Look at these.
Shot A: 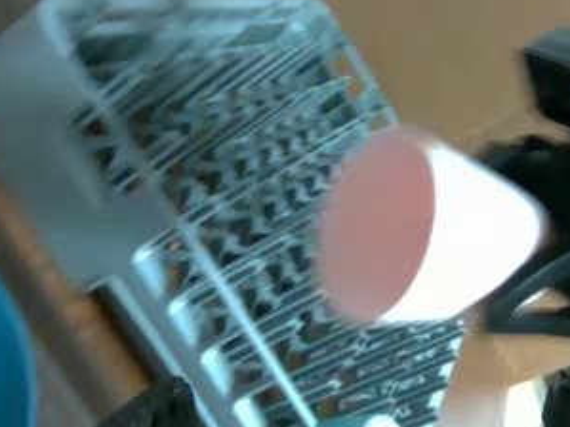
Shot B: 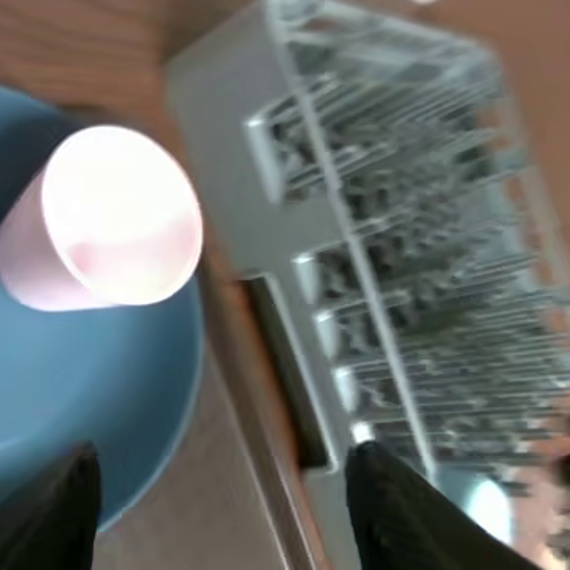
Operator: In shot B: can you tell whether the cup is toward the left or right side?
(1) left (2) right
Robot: 1
